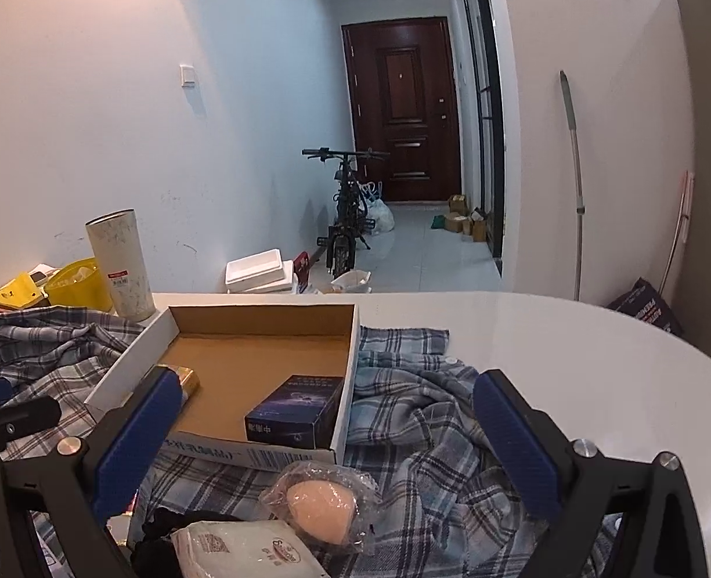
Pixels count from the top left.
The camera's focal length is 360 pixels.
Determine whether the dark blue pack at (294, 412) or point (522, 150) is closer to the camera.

The dark blue pack at (294, 412).

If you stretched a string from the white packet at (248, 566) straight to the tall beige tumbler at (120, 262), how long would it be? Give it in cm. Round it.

45 centimeters.

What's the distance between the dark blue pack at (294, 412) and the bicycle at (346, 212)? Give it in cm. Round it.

233 centimeters.

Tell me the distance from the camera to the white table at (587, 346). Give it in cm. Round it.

35 centimeters.

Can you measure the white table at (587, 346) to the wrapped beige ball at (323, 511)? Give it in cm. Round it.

35 centimeters.

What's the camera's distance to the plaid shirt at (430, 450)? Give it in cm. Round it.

24 centimeters.

